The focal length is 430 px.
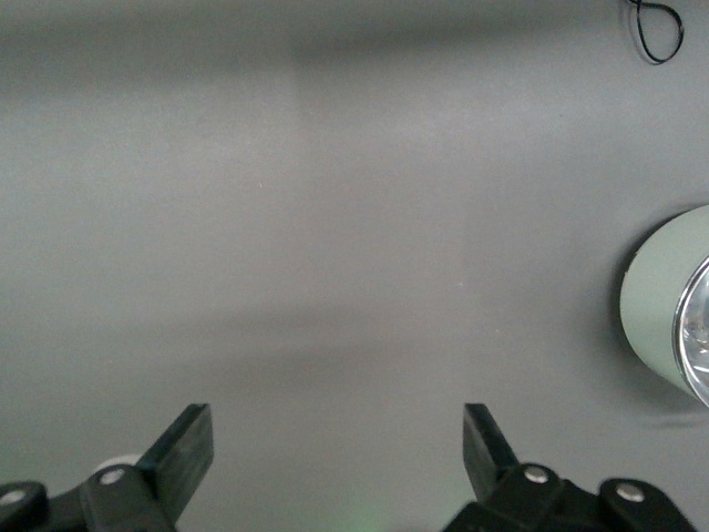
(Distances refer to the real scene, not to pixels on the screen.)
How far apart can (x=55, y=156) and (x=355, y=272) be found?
1.511 ft

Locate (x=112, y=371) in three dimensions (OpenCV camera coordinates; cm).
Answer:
(-38.6, 16.4, 66.9)

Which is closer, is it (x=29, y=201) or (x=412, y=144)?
(x=412, y=144)

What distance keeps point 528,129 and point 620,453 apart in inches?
19.31

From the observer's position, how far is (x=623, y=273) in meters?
0.578

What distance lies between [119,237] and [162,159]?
0.444 feet

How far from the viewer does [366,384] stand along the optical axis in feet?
2.095

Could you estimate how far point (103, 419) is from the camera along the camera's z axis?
0.687 m

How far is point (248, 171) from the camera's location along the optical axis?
59.1 centimetres

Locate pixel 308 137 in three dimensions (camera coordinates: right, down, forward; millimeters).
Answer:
(-66, -175, 577)

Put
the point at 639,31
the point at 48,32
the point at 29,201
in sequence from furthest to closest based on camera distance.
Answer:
the point at 29,201 > the point at 48,32 > the point at 639,31

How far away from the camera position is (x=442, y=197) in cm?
57.8

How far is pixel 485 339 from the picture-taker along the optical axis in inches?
24.06

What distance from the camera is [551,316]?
0.597 metres

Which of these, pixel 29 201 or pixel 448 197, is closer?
pixel 448 197

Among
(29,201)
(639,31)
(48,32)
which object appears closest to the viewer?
(639,31)

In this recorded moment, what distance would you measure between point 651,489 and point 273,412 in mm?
621

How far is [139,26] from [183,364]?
0.480 metres

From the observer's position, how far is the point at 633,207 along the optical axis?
560 mm

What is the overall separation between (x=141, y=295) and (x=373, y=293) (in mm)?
349

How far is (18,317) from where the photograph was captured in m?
0.665

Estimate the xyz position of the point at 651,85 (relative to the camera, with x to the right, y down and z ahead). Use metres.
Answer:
(0.368, -0.227, 0.531)

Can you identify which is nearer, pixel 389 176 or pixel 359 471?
pixel 389 176
